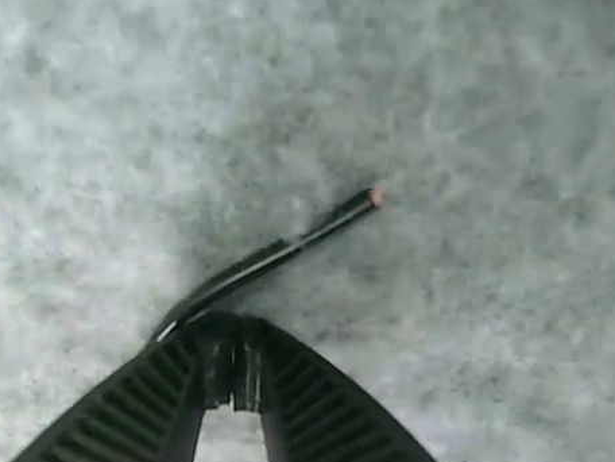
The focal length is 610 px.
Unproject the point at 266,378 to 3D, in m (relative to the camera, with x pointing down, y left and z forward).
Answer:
(0.026, 0.007, 0.108)

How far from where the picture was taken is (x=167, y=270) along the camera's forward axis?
0.11m

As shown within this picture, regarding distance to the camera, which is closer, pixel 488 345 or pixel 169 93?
pixel 169 93

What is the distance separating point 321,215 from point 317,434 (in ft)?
0.12

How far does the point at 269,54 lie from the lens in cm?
8.8

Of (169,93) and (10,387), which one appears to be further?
(10,387)

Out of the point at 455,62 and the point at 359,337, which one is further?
the point at 359,337

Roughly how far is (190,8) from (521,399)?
97 millimetres

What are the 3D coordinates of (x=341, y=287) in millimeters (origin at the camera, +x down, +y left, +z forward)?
(10, -6, 110)

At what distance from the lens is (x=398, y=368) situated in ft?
0.40

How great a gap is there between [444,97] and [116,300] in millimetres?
67

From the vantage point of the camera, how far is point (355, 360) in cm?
12.0

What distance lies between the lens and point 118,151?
96 millimetres

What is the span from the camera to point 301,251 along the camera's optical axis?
0.11 metres

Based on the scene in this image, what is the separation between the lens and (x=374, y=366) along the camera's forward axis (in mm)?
121

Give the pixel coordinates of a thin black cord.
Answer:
(281, 249)

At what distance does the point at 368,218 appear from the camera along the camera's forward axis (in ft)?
0.34
